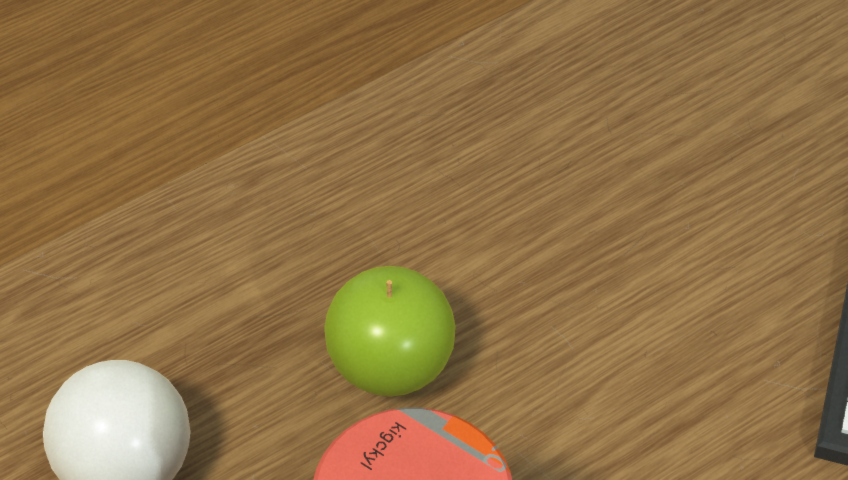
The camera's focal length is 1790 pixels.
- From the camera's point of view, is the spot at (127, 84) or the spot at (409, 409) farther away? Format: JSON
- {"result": "spot at (127, 84)"}
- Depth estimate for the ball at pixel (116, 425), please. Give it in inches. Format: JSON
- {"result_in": 31.2}
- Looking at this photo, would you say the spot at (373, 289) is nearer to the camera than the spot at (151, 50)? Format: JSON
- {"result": true}
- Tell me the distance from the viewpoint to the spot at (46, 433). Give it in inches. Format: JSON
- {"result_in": 31.9}
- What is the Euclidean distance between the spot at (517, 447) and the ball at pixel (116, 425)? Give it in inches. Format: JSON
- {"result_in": 7.6}
